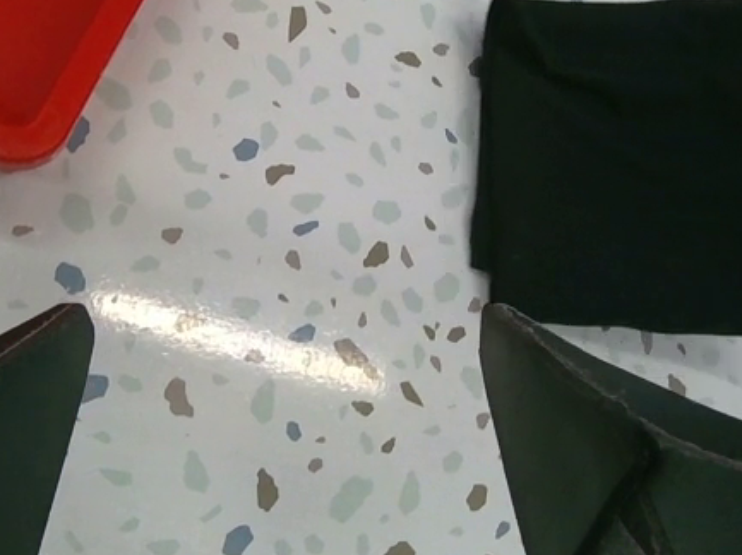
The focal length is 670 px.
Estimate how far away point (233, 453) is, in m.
0.321
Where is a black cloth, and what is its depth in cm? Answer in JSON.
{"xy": [669, 179], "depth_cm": 44.0}
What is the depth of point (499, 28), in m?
0.452
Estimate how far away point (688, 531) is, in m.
0.068
